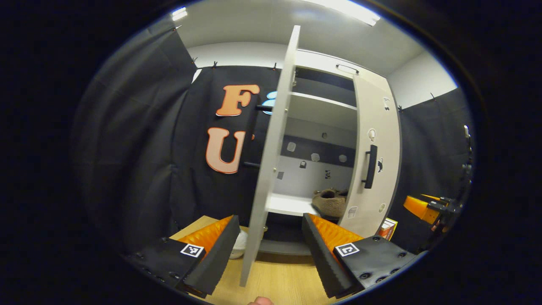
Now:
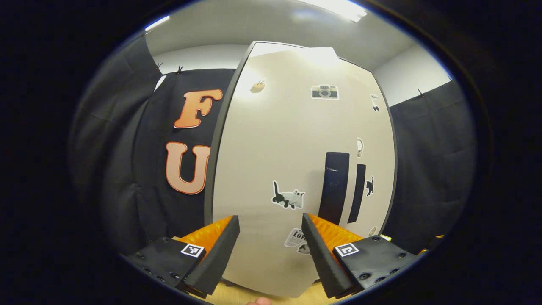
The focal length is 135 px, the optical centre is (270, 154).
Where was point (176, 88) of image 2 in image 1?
[214, 81]
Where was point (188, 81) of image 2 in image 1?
[225, 75]
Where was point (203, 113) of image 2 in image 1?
[243, 104]
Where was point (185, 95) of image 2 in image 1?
[225, 87]
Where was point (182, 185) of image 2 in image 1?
[221, 165]
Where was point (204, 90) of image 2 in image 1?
[242, 85]
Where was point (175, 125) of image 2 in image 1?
[217, 113]
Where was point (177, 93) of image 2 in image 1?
[216, 85]
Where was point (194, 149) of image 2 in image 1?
[236, 134]
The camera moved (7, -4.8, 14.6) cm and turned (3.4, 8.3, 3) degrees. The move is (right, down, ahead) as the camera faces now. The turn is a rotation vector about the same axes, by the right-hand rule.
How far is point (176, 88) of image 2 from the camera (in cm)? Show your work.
Same point in image 1: (214, 81)
Lens distortion: too large to triangulate
Estimated depth ≈ 68.8 cm
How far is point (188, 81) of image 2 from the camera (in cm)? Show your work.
Same point in image 1: (225, 75)
Lens distortion: too large to triangulate
Estimated depth ≈ 71.6 cm
